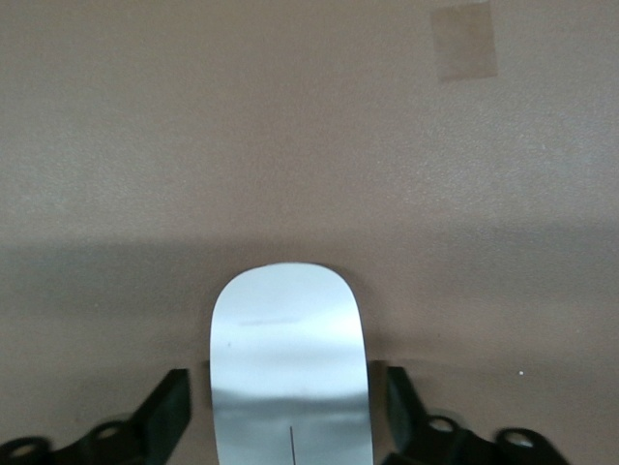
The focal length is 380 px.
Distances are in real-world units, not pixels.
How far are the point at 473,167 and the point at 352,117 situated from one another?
0.051 meters

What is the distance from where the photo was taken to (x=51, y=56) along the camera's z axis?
0.483ft

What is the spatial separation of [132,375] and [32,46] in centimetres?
13.7

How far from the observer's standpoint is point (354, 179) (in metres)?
0.147

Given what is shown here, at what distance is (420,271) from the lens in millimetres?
148

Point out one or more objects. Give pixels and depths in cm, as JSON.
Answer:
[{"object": "white oval mouse", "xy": [288, 339], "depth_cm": 14.1}]

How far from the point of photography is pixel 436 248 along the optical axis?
14.7cm

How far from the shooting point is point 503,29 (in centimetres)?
14.2

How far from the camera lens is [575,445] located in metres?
0.149

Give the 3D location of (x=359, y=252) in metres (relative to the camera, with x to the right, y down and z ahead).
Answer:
(0.018, 0.006, 0.148)

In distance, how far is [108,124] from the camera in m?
0.148

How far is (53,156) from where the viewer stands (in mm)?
149

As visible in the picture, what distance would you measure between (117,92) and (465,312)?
0.535 ft

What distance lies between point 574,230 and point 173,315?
16.2 centimetres

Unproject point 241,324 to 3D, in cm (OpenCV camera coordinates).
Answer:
(-2.7, 3.3, 14.1)
